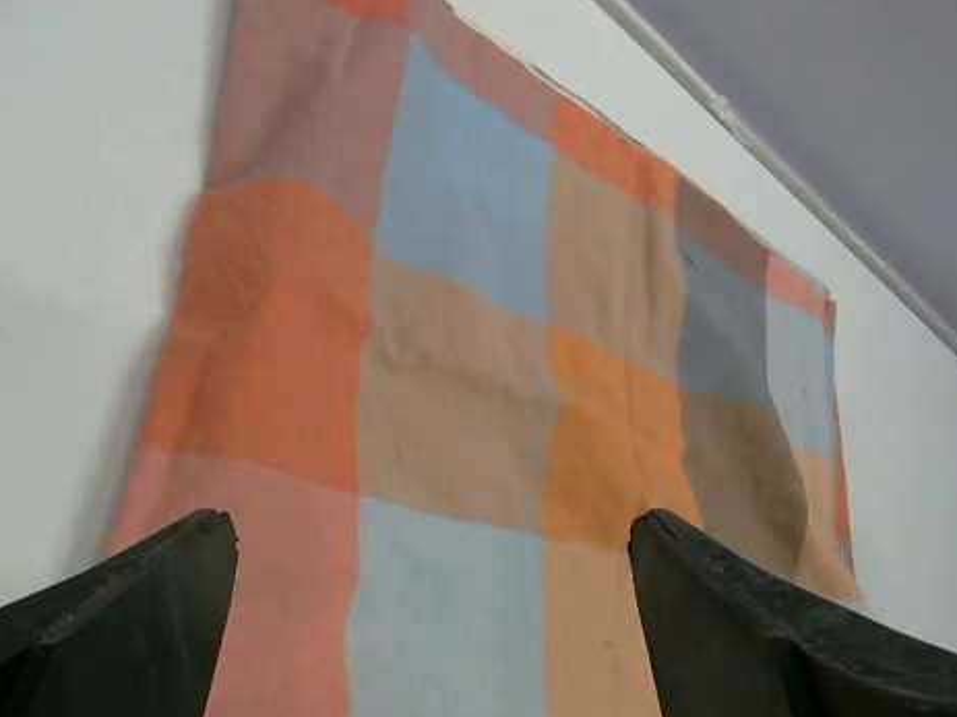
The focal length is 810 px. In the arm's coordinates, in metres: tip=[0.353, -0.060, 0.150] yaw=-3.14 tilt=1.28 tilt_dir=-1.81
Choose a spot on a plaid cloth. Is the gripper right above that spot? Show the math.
Plaid cloth: pixel (470, 337)
Going straight down, the gripper lands at: (172, 595)
Gap right in the image ≈ 0.118 m
Gap up in the image ≈ 0.120 m
Image right, in the arm's axes = (cos(yaw), sin(yaw)) = (cos(-3.14), sin(-3.14)) = (-1.000, -0.002)
Image up, in the arm's axes = (-sin(yaw), cos(yaw)) = (0.002, -1.000)
Move = gap right · image right + gap up · image up = 0.118 · (-1.000, -0.002) + 0.120 · (0.002, -1.000) = (-0.118, -0.120) m
Target = tip + move = (0.353, -0.060) + (-0.118, -0.120) = (0.235, -0.180) m
Length of the move = √((-0.118)² + (-0.120)²) = 0.168 m
Lined up (within 0.02 m)? 0.168 ≥ 0.02, so no
